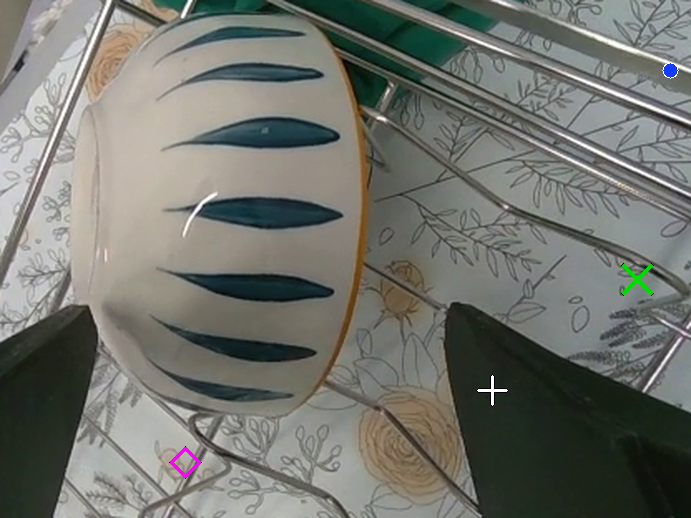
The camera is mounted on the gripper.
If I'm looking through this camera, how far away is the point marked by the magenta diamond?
Roughly 0.277 metres.
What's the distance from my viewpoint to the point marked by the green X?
It's about 0.215 metres away.
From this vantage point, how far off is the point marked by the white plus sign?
Maybe 0.123 metres.
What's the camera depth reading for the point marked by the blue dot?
It's roughly 0.109 metres from the lens.
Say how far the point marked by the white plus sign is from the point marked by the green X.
Approximately 0.113 metres.
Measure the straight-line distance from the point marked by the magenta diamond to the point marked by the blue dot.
The distance is about 0.238 metres.
